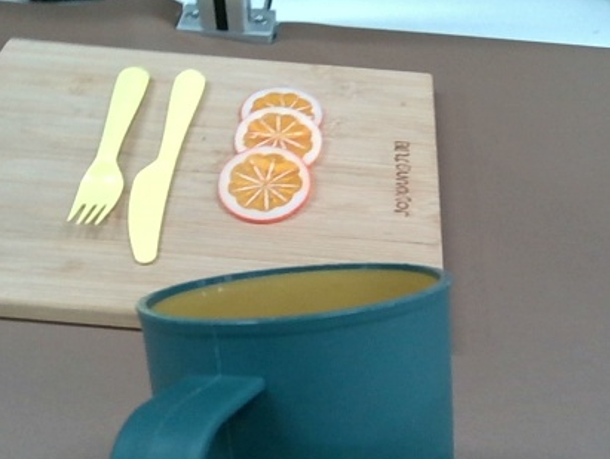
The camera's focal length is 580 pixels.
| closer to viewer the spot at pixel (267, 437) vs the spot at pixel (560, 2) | the spot at pixel (267, 437) |
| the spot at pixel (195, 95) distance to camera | 16.6 inches |
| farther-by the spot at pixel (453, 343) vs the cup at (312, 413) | 8.0 inches |
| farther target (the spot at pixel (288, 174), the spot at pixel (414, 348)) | the spot at pixel (288, 174) |
